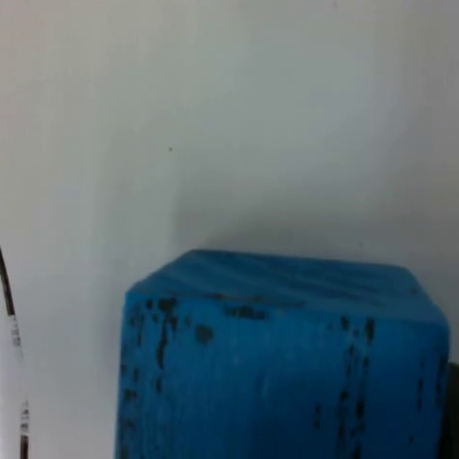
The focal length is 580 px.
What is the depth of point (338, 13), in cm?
13.1
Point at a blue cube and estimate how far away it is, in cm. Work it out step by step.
Pixel: (280, 364)
Edge pixels: (120, 354), (448, 354)
Span in pixels = 448 - 120 = 328 px
Physical span ≈ 5.1 cm
Depth = focal length * physical span / span in pixels = 580 * 5.1 / 328 = 9.0 cm
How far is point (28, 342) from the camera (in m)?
0.151
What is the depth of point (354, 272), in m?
0.124
